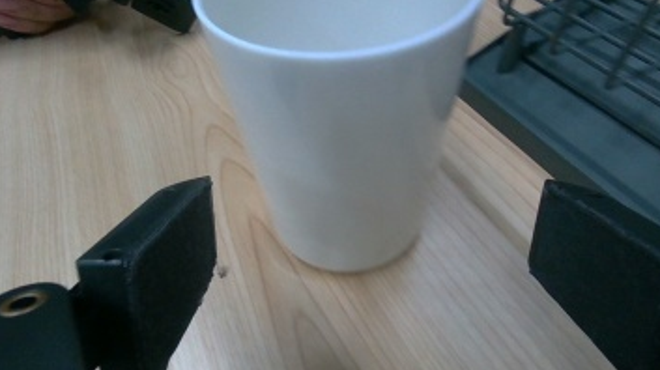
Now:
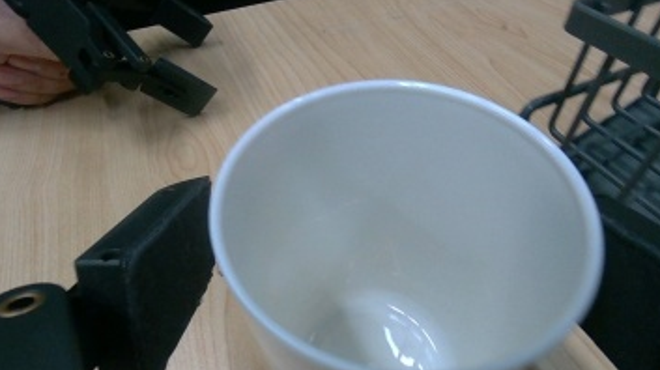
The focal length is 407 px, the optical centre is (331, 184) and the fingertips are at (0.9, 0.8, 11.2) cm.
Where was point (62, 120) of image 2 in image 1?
[60, 45]
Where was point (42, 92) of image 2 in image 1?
[39, 19]
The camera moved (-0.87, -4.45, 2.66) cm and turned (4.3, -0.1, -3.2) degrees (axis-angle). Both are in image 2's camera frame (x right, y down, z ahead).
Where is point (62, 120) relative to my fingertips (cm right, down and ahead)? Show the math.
Same point in image 1: (60, 45)
Lens distortion: small
Without the rotation = (60, 45) rotated by (-4.3, 0.1, 3.2) degrees = (75, 64)
Shift in y = 64 − 120 = -56 px
Pixels from centre = 64 − 184 = -120 px
Depth = (focal length × move down − pixels from centre × move ahead) ÷ shift = (407 × (-4.45) − (-120) × 2.66) ÷ (-56) = (-1811.15 − (-319.2)) ÷ (-56) = -1491.95 ÷ (-56) = 26.6 cm
Right of the camera = (x − centre x) × depth ÷ focal length = (62 − 331) × 26.6 ÷ 407 = -17.6 cm
Down from the camera = (y − centre y) × depth ÷ focal length = (120 − 184) × 26.6 ÷ 407 = -4.2 cm
From the fingertips = (right, down, depth) − fingertips = (-17.6, -4.2, 26.6) − (0.9, 0.8, 11.2) = (-18.5, -5.0, 15.4) cm
Is that point where the fingertips would close? no
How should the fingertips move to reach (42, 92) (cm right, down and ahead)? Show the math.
Same point in image 1: (39, 19)
Lens distortion: small
Without the rotation = (39, 19) rotated by (-4.3, 0.1, 3.2) degrees = (57, 38)
Shift in y = 38 − 92 = -54 px
Pixels from centre = 38 − 184 = -146 px
Depth = (focal length × move down − pixels from centre × move ahead) ÷ shift = (407 × (-4.45) − (-146) × 2.66) ÷ (-54) = (-1811.15 − (-388.36)) ÷ (-54) = -1422.79 ÷ (-54) = 26.3 cm
Right of the camera ≈ -18.9 cm
Down from the camera ≈ -6.0 cm
From the fingertips = (right, down, depth) − fingertips = (-18.9, -6.0, 26.3) − (0.9, 0.8, 11.2) = (-19.8, -6.8, 15.1) cm
Is that point where the fingertips would close? no
